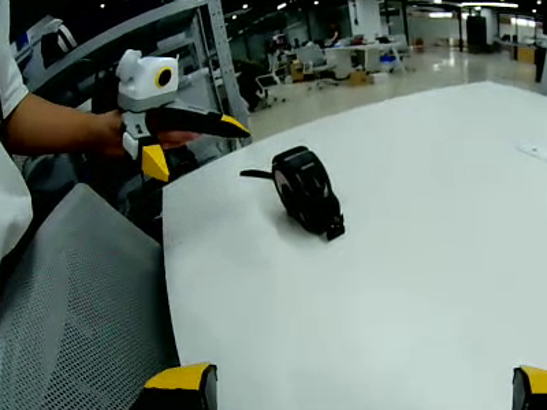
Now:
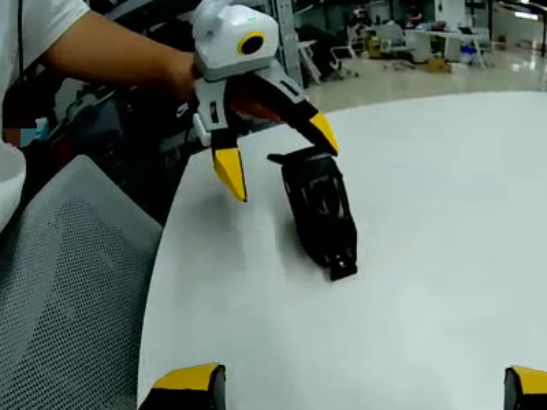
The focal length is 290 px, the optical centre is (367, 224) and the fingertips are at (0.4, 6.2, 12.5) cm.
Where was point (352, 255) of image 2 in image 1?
[339, 221]
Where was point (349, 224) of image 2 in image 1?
[333, 199]
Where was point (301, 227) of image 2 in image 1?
[294, 212]
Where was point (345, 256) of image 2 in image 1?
[334, 221]
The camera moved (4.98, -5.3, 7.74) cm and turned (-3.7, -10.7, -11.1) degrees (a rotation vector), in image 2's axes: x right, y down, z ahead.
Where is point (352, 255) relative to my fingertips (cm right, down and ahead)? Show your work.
In image 1: (339, 221)
Lens distortion: small
With the camera's turn undone = (339, 221) rotated by (3.7, 10.7, 11.1) degrees = (396, 202)
Disparity in y = 202 - 255 = -53 px
Pixels from centre = 202 - 224 = -22 px
Depth = (focal length * move down - pixels from centre * move ahead) / disparity = (290 * (-5.3) - (-22) * 7.74) / (-53) = (-1537 - (-170.28)) / (-53) = -1366.72 / (-53) = 25.8 cm
Right of the camera = (x - centre x) * depth / focal length = (352 - 367) * 25.8 / 290 = -1.3 cm
Down from the camera = (y - centre y) * depth / focal length = (255 - 224) * 25.8 / 290 = 2.8 cm
Offset = (right, down, depth) - fingertips = (-1.3, 2.8, 25.8) - (0.4, 6.2, 12.5) = (-1.7, -3.4, 13.3) cm
Is that point where the fingertips would close? no
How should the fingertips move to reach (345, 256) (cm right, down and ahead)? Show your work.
In image 1: (334, 221)
Lens distortion: small
With the camera's turn undone = (334, 221) rotated by (3.7, 10.7, 11.1) degrees = (391, 201)
Disparity in y = 201 - 256 = -55 px
Pixels from centre = 201 - 224 = -23 px
Depth = (focal length * move down - pixels from centre * move ahead) / disparity = (290 * (-5.3) - (-23) * 7.74) / (-55) = (-1537 - (-178.02)) / (-55) = -1358.98 / (-55) = 24.7 cm
Right of the camera = (x - centre x) * depth / focal length = (345 - 367) * 24.7 / 290 = -1.9 cm
Down from the camera = (y - centre y) * depth / focal length = (256 - 224) * 24.7 / 290 = 2.7 cm
Offset = (right, down, depth) - fingertips = (-1.9, 2.7, 24.7) - (0.4, 6.2, 12.5) = (-2.3, -3.5, 12.2) cm
Is that point where the fingertips would close? no
